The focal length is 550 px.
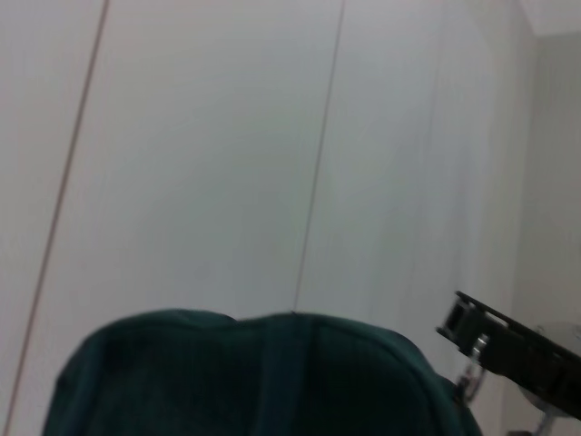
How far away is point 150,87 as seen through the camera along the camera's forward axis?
56.0cm

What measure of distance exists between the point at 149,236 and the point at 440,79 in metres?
0.817

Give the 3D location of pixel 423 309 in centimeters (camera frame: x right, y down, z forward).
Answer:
(28.4, 18.2, 113.7)

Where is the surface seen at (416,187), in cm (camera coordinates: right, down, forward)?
(25.7, -6.4, 108.3)

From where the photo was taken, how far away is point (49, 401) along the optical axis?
48.6 cm

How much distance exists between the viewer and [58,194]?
1.593ft

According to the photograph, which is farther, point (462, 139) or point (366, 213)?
point (462, 139)

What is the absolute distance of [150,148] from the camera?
1.846 feet

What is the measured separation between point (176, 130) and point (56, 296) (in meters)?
0.209

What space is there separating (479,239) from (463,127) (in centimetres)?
30.6

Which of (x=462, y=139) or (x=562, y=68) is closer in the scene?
(x=462, y=139)

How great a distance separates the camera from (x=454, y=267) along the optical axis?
1.270m

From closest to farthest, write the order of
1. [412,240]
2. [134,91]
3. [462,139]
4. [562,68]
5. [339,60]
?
[134,91]
[339,60]
[412,240]
[462,139]
[562,68]

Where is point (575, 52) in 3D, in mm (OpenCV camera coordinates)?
(926, -537, 1780)

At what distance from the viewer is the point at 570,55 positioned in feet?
5.861

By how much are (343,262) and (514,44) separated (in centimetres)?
106.7

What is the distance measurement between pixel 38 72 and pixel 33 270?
0.545 feet

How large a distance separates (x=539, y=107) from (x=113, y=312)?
1.665 metres

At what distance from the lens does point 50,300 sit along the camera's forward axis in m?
0.485

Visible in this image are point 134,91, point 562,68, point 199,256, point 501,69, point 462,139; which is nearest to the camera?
point 134,91

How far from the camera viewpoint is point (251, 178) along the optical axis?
68.9cm

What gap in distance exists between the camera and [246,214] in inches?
26.94
